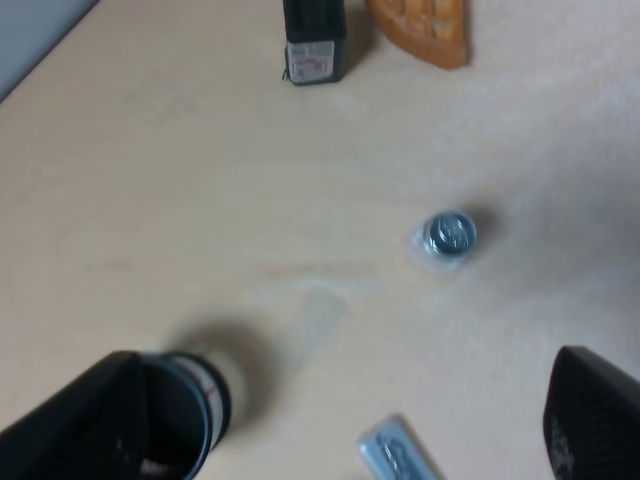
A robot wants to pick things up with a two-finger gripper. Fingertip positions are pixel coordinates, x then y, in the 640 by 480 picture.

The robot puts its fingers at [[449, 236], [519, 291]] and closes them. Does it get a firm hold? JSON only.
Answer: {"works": false, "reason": "finger_hits_object"}

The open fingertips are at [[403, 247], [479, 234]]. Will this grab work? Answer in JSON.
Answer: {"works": true}

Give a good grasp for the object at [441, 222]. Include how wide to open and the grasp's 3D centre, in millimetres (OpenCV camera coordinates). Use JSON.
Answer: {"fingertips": [[418, 209], [464, 275]], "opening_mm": 55, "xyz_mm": [84, 4, 420]}

